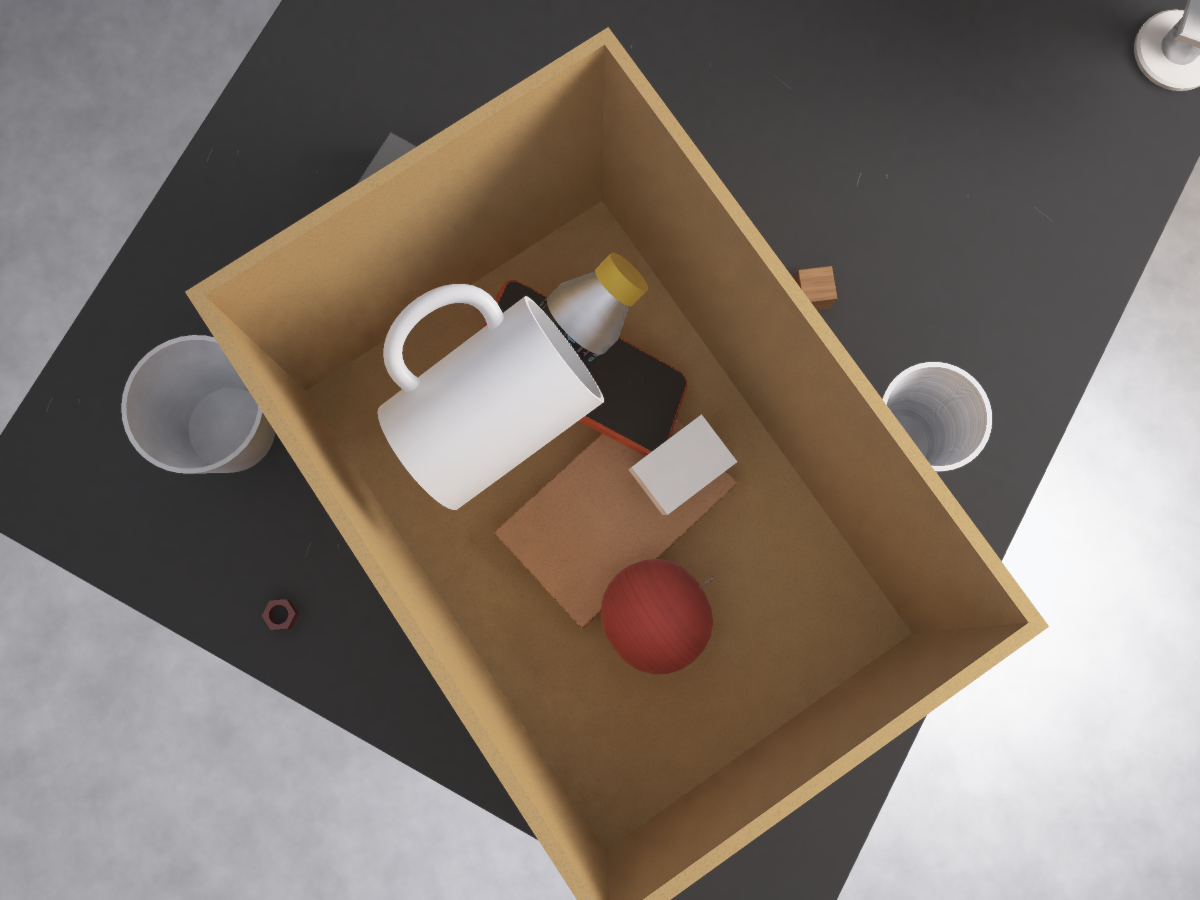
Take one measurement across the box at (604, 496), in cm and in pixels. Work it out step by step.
Physical size ≈ 8.6 cm
Edges: (571, 461), (659, 556)
Size in the image = sqrt((659 - 571)^2 + (556 - 461)^2) = 129 px
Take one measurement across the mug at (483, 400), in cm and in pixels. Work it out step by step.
Physical size ≈ 10.3 cm
Edges: (411, 302), (526, 458)
Size in the image = sqrt((526 - 411)^2 + (458 - 302)^2) = 194 px
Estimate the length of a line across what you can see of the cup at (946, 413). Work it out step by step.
Physical size ≈ 6.7 cm
Edges: (912, 366), (977, 455)
Size in the image = sqrt((977 - 912)^2 + (455 - 366)^2) = 110 px
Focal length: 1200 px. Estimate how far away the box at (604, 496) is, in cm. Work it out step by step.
Distance from the camera = focal length * physical size / size in the image = 1200 * 8.6 / 129 = 80.0 cm
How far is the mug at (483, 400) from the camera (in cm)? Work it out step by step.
Distance from the camera = focal length * physical size / size in the image = 1200 * 10.3 / 194 = 63.7 cm
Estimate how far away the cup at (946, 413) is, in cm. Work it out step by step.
Distance from the camera = focal length * physical size / size in the image = 1200 * 6.7 / 110 = 73.1 cm
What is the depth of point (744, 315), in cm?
70.1
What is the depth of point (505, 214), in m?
0.759
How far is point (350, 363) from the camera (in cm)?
82.5
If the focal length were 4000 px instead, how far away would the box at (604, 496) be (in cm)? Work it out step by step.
Distance from the camera = focal length * physical size / size in the image = 4000 * 8.6 / 129 = 266.7 cm
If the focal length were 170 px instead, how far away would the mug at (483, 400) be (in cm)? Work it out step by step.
Distance from the camera = focal length * physical size / size in the image = 170 * 10.3 / 194 = 9.0 cm
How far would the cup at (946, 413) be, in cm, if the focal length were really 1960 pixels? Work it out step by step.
Distance from the camera = focal length * physical size / size in the image = 1960 * 6.7 / 110 = 119.4 cm
